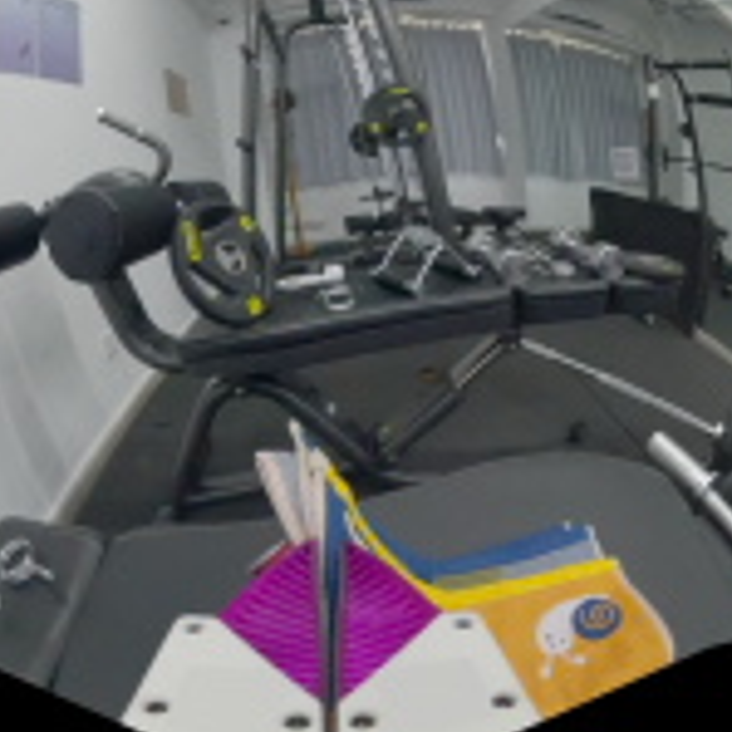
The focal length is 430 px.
From where the picture was taken, the surface at (x=518, y=282) is about 0.82 metres away.
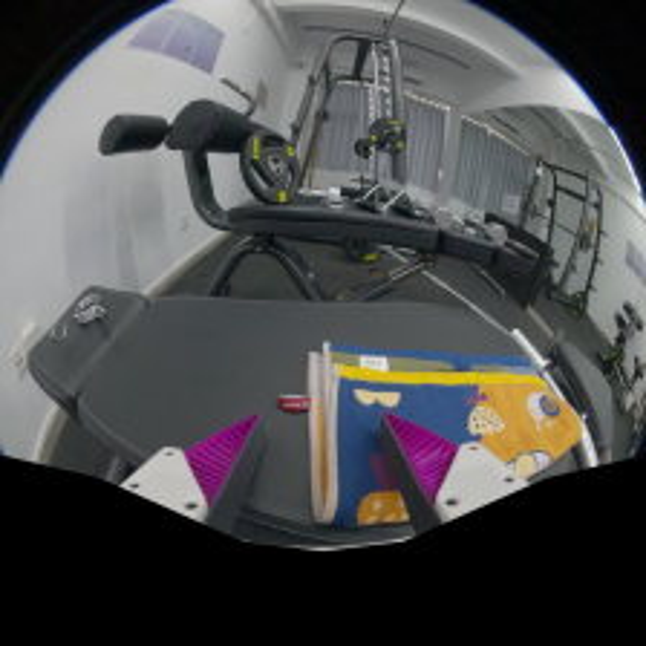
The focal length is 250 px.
From where the picture was taken, the surface at (x=211, y=255) is about 1.80 metres away.
